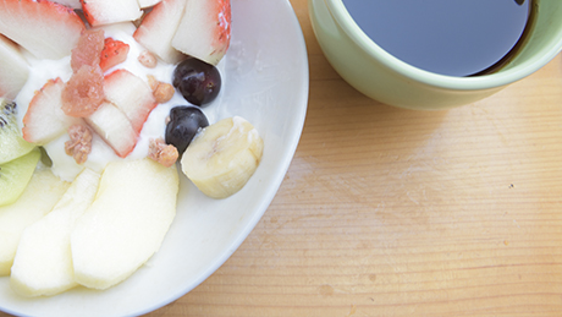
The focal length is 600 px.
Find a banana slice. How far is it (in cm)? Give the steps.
Pixel: (222, 157)
Edges: (196, 184), (253, 127)
Size in pixels = √((253 - 196)² + (184 - 127)²) = 81 px
Physical size ≈ 2.9 cm
Depth = focal length · physical size / size in pixels = 600 · 2.9 / 81 = 21.5 cm
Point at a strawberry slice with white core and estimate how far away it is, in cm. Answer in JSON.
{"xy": [22, 18], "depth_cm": 22.3}
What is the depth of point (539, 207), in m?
0.247
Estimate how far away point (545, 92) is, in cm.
25.5
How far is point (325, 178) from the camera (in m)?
0.245
